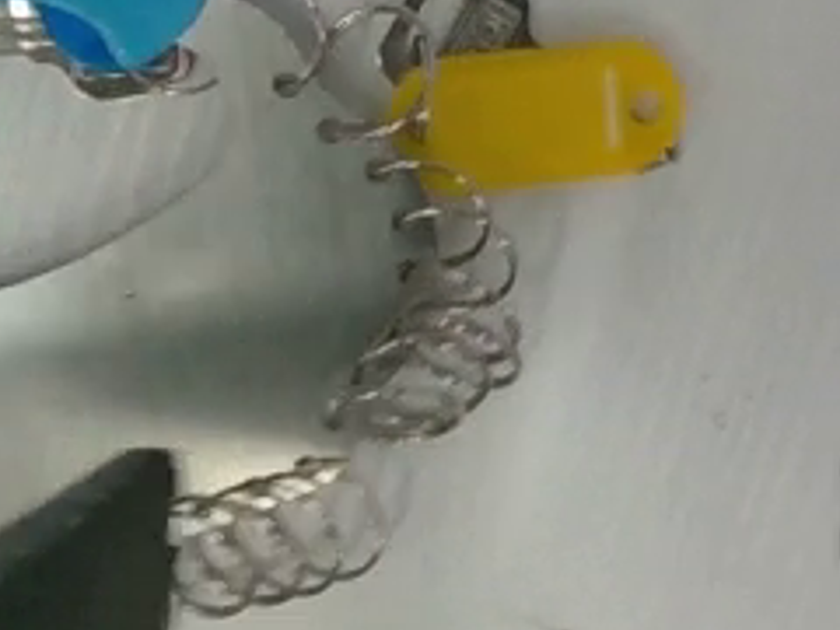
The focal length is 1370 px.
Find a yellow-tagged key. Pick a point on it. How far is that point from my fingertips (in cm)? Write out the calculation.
Where the fingertips would meet: at (514, 474), depth ≈ 14.9 cm
Yellow-tagged key: at (537, 113), depth ≈ 22.2 cm
Forward = object depth - fingertip depth = 22.2 - 14.9 = 7.3 cm
Right of the fingertips ≈ 0.3 cm
Down from the fingertips ≈ -5.0 cm
Distance = sqrt(forward^2 + right^2 + down^2) = sqrt(7.3^2 + 0.3^2 + (-5.0)^2) = 8.9 cm
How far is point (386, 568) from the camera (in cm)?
24.6
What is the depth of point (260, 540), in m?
0.240
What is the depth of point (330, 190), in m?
0.224
